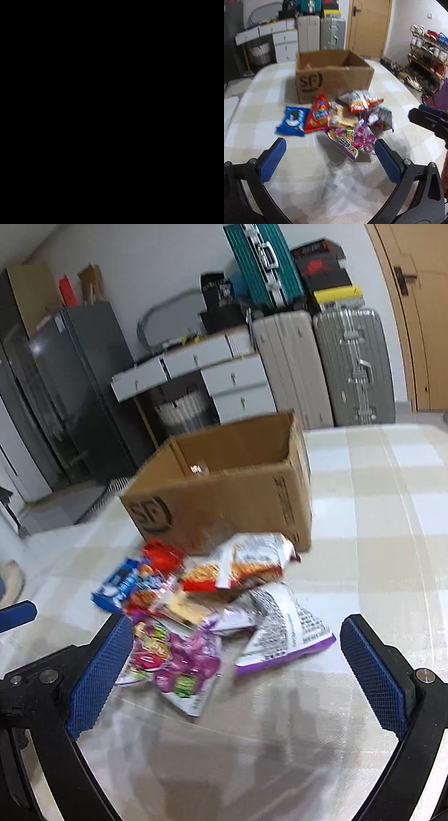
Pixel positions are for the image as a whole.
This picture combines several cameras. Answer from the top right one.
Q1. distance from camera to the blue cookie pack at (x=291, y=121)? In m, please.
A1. Estimated at 0.21 m.

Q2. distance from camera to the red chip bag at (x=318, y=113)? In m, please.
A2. Estimated at 0.22 m.

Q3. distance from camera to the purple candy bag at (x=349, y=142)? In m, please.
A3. Estimated at 0.18 m.

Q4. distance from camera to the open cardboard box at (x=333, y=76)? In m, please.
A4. Estimated at 0.25 m.

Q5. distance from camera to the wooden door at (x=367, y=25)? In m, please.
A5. Estimated at 1.50 m.

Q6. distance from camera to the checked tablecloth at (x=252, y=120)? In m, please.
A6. Estimated at 0.23 m.

